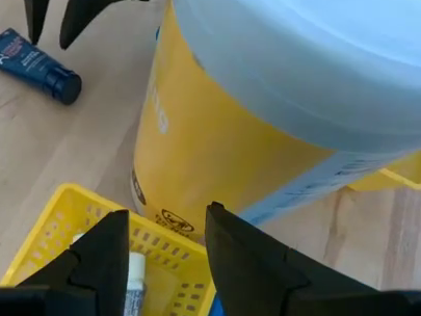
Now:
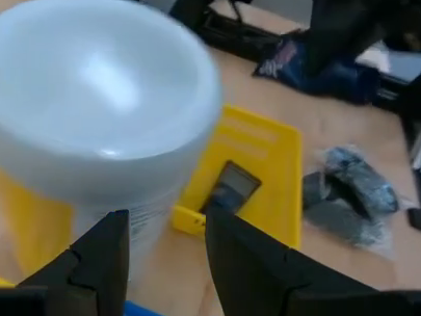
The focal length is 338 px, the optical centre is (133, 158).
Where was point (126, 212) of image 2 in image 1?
on the gripper
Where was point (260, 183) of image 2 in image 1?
hidden
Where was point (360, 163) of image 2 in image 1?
out of view
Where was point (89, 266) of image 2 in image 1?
on the gripper
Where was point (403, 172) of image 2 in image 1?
out of view
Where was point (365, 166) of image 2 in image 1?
out of view
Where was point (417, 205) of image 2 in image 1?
out of view
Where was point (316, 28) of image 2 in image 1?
out of view
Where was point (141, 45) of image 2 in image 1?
out of view
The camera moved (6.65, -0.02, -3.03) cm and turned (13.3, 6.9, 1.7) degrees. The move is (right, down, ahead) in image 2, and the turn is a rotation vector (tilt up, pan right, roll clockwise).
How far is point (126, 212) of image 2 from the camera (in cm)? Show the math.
Match in image 1: it moves with the camera, so can't triangulate
Depth by eye ≈ 10.2 cm
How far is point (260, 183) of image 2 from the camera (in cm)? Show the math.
Match in image 1: hidden, so can't triangulate
Depth by eye ≈ 37.7 cm
